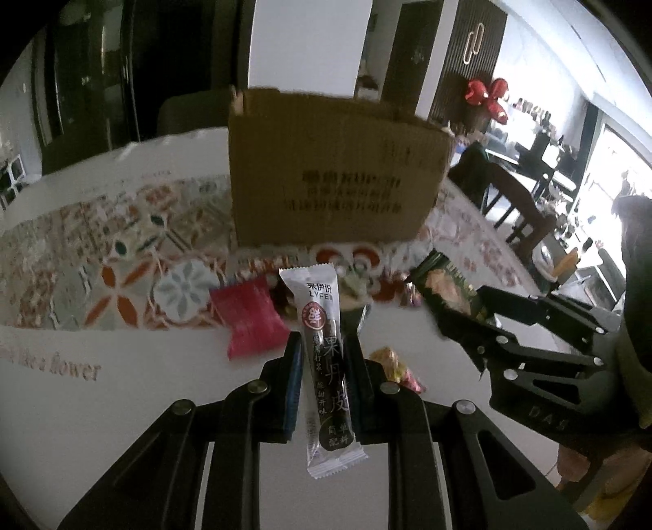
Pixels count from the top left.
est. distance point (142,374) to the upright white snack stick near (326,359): 0.17 meters.
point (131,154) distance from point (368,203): 0.61 meters.
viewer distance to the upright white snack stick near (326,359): 0.11 meters.
